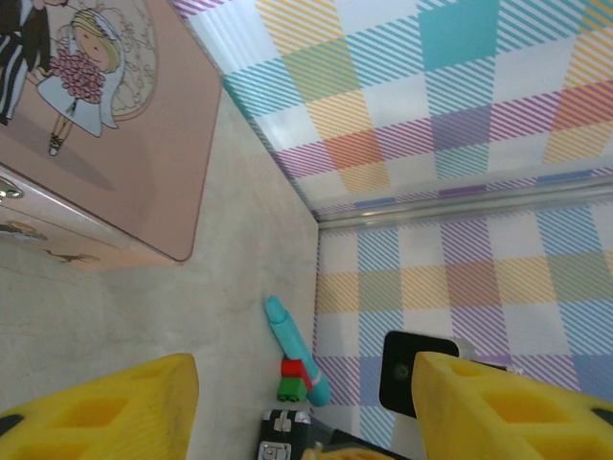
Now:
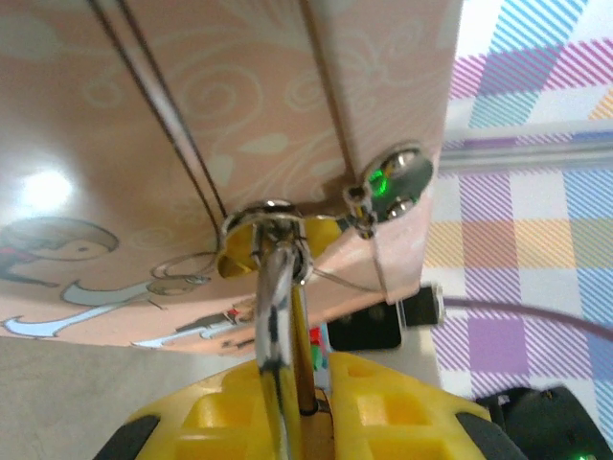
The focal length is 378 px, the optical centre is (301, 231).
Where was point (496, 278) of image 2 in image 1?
[482, 316]
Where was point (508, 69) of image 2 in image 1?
[452, 127]
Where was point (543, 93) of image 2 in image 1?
[492, 144]
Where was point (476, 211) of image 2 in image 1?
[458, 254]
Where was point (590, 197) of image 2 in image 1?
[564, 234]
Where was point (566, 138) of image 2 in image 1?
[531, 182]
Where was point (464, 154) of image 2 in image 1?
[441, 203]
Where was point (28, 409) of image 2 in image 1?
[25, 356]
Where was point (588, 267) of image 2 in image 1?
[570, 301]
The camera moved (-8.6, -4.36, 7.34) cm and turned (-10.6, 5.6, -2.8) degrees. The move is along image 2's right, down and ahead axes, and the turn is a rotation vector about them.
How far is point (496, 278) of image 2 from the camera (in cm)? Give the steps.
Same point in image 1: (482, 316)
Lens distortion: small
Corrected for the turn = (482, 316) rotated by (10.6, -5.6, 2.8) degrees = (432, 250)
Disparity in x = 432 − 496 = -64 px
Pixels from centre = 432 − 301 = 131 px
Depth = (focal length × move right − pixels from centre × move ahead) ÷ disparity = (378 × (-8.6) − 131 × 7.34) ÷ (-64) = (-3250.8 − 961.54) ÷ (-64) = -4212.34 ÷ (-64) = 65.8 cm
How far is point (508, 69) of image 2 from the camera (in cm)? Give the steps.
Same point in image 1: (452, 127)
Lens distortion: small
Corrected for the turn = (452, 127) rotated by (10.6, -5.6, 2.8) degrees = (426, 59)
Disparity in x = 426 − 508 = -82 px
Pixels from centre = 426 − 301 = 125 px
Depth = (focal length × move right − pixels from centre × move ahead) ÷ disparity = (378 × (-8.6) − 125 × 7.34) ÷ (-82) = (-3250.8 − 917.5) ÷ (-82) = -4168.3 ÷ (-82) = 50.8 cm
